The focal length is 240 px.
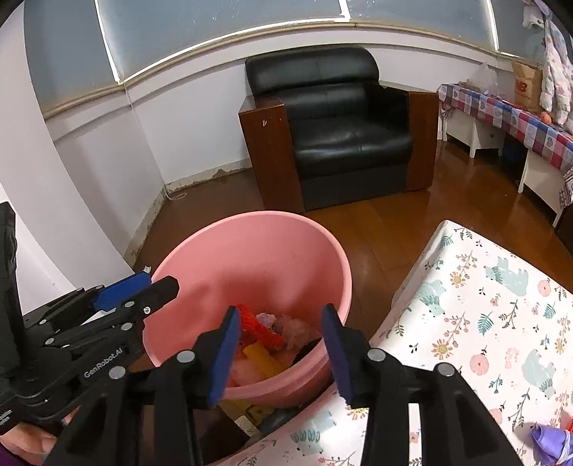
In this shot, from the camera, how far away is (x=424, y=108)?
2.710 feet

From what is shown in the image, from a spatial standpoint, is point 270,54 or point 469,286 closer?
point 469,286

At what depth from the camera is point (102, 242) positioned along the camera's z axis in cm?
70.9

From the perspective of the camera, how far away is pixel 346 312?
0.172 metres

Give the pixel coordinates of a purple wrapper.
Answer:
(554, 444)

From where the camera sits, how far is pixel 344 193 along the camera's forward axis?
1097mm

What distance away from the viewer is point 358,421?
5.24 inches

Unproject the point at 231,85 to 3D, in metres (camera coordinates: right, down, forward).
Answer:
(-0.355, -0.977, 1.326)

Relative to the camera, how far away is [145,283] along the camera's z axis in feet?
0.594

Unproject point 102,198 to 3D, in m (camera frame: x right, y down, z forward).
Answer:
(-0.965, -0.203, 0.977)

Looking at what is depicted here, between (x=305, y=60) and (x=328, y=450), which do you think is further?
(x=305, y=60)

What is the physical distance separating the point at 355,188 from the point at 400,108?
456mm

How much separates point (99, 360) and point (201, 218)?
1323mm

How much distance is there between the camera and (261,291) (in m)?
0.371

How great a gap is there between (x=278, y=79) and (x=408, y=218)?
40.39 inches

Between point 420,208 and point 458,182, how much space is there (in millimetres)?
460

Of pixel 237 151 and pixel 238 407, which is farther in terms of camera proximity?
pixel 237 151

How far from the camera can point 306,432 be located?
0.432 ft

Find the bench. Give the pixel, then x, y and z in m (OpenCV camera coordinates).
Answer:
(478, 318), at (0.191, 0.079, 0.167)
